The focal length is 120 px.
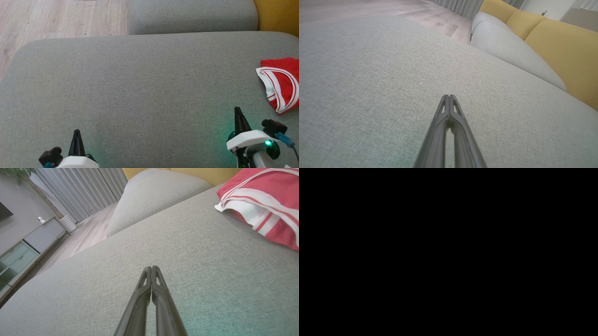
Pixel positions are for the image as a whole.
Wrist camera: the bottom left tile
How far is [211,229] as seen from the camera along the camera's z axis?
0.673 feet

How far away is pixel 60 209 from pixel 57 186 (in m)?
0.595

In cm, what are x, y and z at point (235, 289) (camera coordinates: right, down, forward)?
(9.1, 3.9, 12.5)

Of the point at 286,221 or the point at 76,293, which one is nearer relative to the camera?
the point at 286,221

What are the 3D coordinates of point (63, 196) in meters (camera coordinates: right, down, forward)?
(-2.303, -1.499, 3.328)

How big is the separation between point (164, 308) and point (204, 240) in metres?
0.158

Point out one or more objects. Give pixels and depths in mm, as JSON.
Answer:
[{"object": "low cabinet", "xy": [28, 245], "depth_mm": 1860}]

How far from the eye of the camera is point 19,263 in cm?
165.7

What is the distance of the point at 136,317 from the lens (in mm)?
61

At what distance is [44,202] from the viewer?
2859 mm

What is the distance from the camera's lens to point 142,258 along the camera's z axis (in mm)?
222

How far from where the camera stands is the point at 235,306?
0.114 m

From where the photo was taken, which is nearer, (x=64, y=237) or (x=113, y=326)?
(x=113, y=326)

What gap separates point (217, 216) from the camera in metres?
0.225

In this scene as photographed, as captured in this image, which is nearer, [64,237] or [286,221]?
[286,221]

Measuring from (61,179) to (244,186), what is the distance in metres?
4.130

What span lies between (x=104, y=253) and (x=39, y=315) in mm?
185

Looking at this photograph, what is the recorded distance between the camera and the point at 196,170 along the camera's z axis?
68.1 cm
